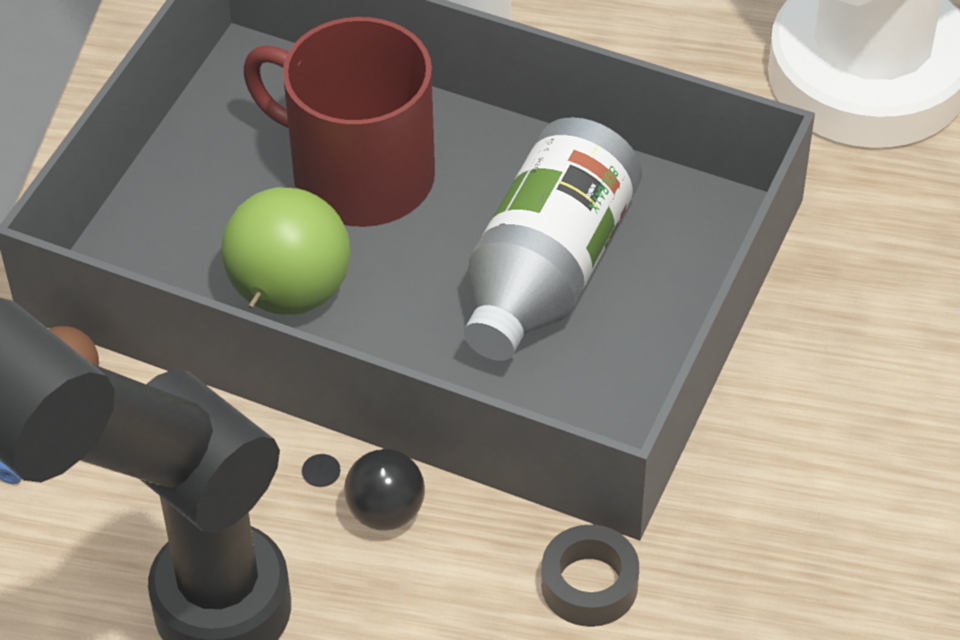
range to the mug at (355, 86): 4.8 ft
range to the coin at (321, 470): 4.3 ft
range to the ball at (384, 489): 4.2 ft
